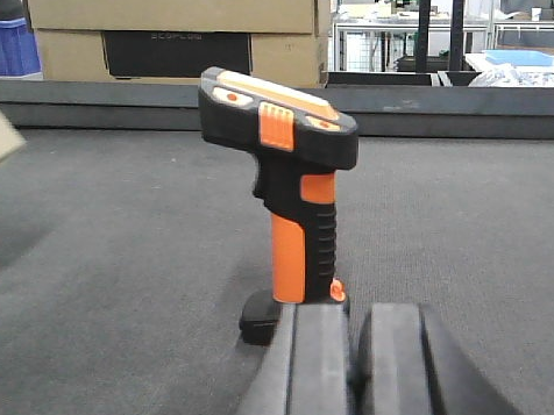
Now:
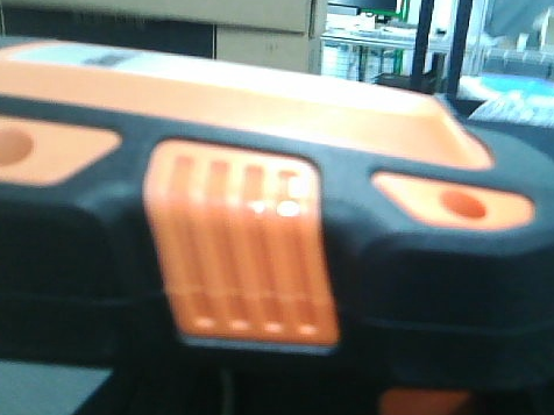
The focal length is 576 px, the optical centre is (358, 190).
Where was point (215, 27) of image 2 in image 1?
[249, 34]
